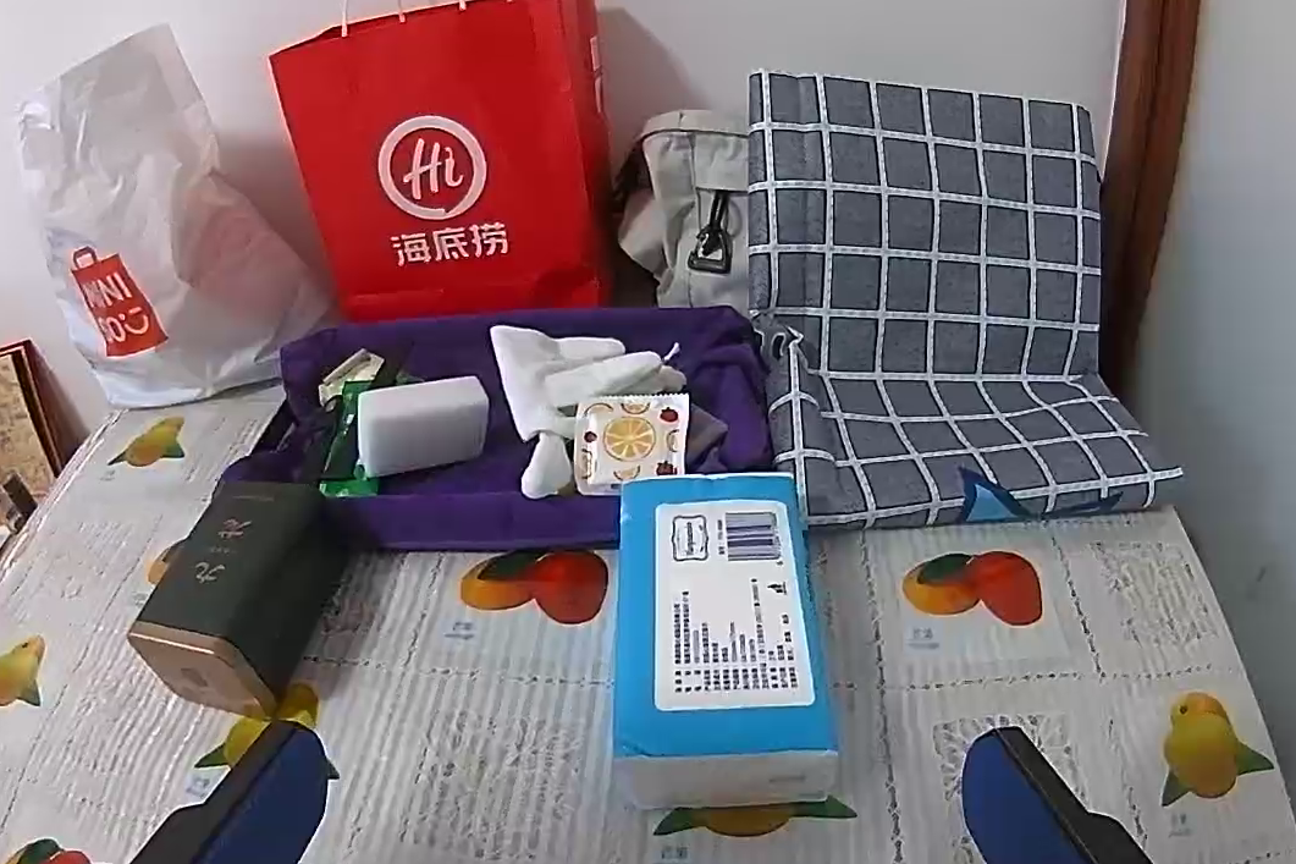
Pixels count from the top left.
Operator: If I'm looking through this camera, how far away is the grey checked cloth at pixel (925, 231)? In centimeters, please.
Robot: I'd say 46.5 centimeters.
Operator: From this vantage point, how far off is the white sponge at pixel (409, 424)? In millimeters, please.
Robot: 449 millimeters from the camera.
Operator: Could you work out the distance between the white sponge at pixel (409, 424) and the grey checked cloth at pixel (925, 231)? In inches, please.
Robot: They're about 14.3 inches apart.
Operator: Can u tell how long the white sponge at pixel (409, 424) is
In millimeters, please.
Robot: Roughly 84 millimeters.
